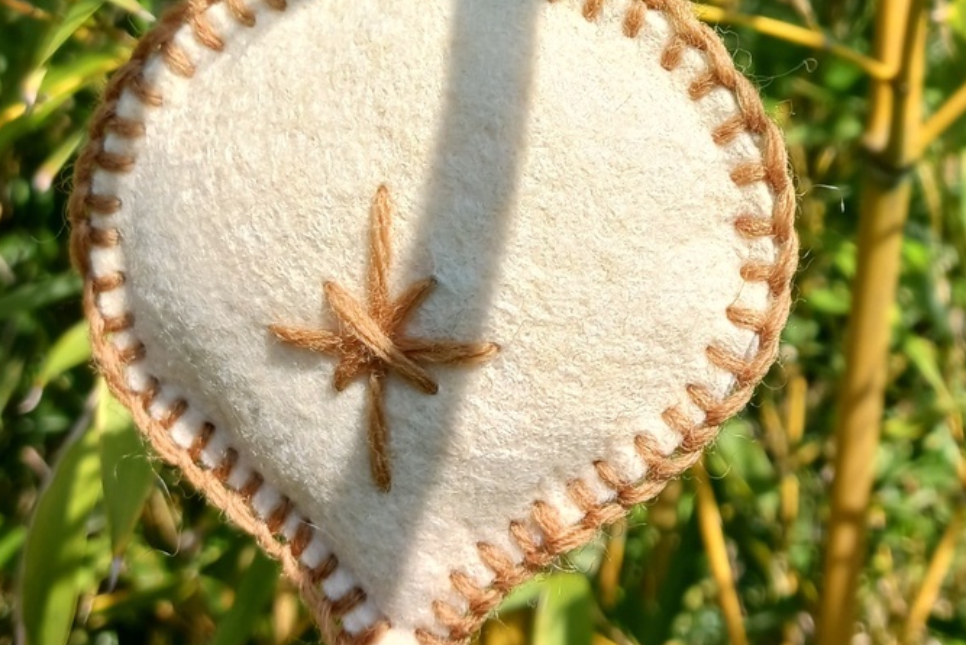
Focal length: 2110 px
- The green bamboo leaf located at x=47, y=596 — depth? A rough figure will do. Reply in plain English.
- I'd say 29 cm.
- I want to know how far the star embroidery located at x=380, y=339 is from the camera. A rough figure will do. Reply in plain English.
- Looks like 24 cm.
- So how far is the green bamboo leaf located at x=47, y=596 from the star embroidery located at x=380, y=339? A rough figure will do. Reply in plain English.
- 8 cm or so.
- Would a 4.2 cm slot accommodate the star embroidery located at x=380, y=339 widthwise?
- yes
